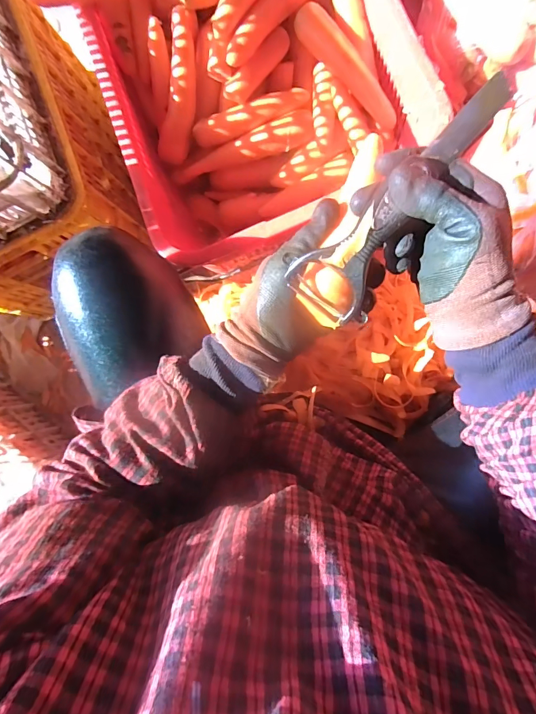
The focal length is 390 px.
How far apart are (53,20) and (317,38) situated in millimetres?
772

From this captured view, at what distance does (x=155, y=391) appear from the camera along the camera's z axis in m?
0.325

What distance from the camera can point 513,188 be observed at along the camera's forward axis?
0.460 meters

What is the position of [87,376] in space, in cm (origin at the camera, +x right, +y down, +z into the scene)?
(-20.4, 2.2, 43.8)

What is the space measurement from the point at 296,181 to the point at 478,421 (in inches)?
20.27

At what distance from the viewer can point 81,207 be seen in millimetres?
572

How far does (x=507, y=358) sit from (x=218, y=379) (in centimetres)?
21.5

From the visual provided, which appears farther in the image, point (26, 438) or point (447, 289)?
point (26, 438)

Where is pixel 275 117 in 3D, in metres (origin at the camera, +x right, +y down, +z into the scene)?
(0.013, -0.391, 0.621)

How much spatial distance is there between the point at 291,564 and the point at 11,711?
13.1 cm

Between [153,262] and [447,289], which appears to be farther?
[153,262]

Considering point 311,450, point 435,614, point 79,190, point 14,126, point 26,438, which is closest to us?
point 435,614

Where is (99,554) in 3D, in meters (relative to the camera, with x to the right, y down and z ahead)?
(-0.101, 0.118, 0.233)

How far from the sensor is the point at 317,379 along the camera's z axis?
1.917 ft

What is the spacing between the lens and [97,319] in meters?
0.402

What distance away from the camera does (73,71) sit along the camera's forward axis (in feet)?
2.483

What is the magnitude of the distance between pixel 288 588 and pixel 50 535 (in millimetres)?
154

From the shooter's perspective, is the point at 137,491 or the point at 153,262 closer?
the point at 137,491

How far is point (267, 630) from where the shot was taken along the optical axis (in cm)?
19.1

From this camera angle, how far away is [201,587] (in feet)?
0.646

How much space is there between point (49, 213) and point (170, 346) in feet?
0.931

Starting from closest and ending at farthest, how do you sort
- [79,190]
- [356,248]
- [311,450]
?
[356,248], [311,450], [79,190]

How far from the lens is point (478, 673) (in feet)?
0.598
